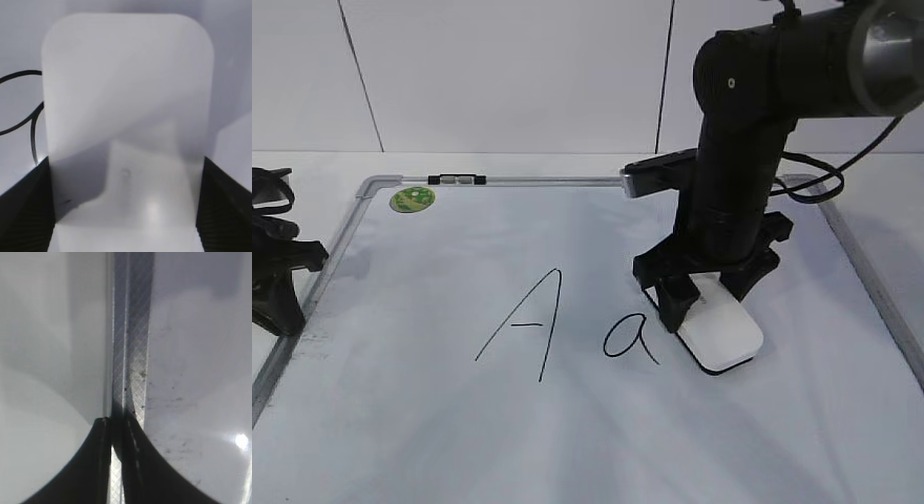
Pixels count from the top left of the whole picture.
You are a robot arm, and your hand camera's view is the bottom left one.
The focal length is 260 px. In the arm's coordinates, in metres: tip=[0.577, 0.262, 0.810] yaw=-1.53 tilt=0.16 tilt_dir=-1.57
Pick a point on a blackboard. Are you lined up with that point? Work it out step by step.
Blackboard: pixel (241, 441)
Where the gripper would land: (115, 433)
Offset right in the picture ~ 0.066 m
Offset up in the picture ~ -0.010 m
Picture right, in the arm's axes = (cos(yaw), sin(yaw)) = (cos(-1.53), sin(-1.53)) = (0.041, -0.999)
Picture up, in the arm's axes = (-sin(yaw), cos(yaw)) = (0.999, 0.041)
Move = offset right * picture right + offset up * picture up = 0.066 * (0.041, -0.999) + (-0.010) * (0.999, 0.041) = (-0.007, -0.066) m
New position = tip + move = (0.577, 0.262) + (-0.007, -0.066) = (0.570, 0.196) m
Length of the move = sqrt((-0.007)**2 + (-0.066)**2) = 0.066 m
Lined up (within 0.02 m)? 0.066 >= 0.02, so no
